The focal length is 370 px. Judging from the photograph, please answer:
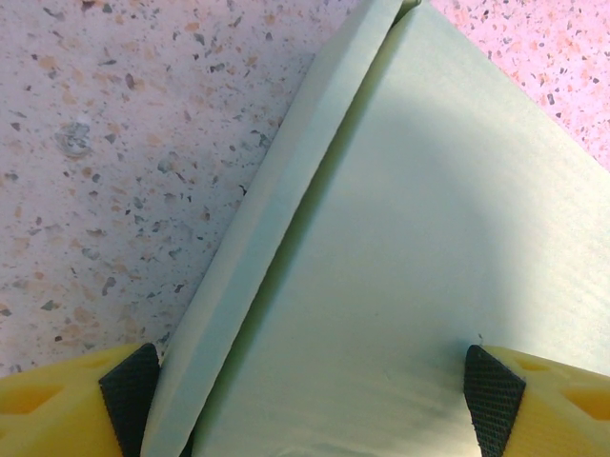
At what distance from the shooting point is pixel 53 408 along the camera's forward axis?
60 mm

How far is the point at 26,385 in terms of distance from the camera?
0.228 ft

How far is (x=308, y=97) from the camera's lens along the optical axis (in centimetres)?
8.3

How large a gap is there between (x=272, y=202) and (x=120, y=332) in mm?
60

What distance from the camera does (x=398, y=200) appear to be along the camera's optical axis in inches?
3.11

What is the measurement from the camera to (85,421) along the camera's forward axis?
66 mm

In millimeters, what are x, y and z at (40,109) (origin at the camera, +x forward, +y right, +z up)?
(85, -62, 28)

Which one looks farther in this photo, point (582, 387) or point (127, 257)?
point (127, 257)

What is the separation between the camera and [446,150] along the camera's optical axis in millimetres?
83

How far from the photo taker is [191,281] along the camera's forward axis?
102mm

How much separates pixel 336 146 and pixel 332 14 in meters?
0.058

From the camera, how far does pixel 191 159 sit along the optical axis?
0.325ft

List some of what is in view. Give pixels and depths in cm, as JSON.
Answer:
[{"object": "main panel", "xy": [419, 258], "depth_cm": 8.2}, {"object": "raised side wall", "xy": [277, 200], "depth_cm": 6.9}]

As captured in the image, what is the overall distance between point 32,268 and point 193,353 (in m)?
0.052

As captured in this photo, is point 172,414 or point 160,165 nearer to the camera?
point 172,414

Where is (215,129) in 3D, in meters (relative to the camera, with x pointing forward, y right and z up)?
(0.100, -0.024, 0.027)

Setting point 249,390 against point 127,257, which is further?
point 127,257

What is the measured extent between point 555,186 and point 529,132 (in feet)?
0.056
